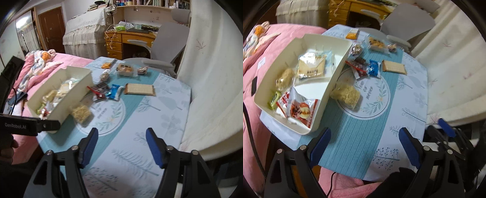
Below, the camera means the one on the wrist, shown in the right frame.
the blue packet at pixel (373, 68) breadth ... 1.7 in.
farther from camera (the wafer at pixel (394, 67) vs the red packet at pixel (357, 68)) ... The wafer.
estimated depth of the blue packet at pixel (373, 68) ... 13.5 in.
